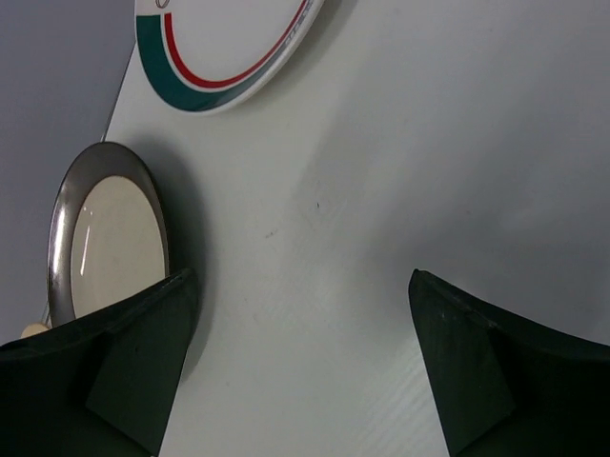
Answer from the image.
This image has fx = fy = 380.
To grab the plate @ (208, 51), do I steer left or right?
left
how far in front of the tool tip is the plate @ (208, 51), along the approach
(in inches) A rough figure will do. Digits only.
8
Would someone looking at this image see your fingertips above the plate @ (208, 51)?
no
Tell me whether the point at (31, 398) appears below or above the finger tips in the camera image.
below
